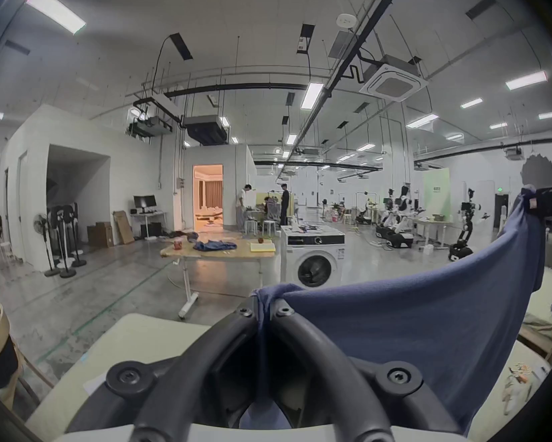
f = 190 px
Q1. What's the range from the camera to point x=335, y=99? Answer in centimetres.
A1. It's about 643.7 cm away.

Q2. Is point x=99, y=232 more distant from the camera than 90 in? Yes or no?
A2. yes

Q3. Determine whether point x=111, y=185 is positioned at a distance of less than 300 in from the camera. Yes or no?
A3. yes

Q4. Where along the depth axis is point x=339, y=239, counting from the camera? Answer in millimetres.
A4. Point x=339, y=239 sits about 1793 mm away.

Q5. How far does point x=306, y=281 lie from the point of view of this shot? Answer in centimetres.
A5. Estimated at 184.8 cm.

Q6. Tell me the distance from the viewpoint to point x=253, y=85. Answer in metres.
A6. The depth is 3.530 m.

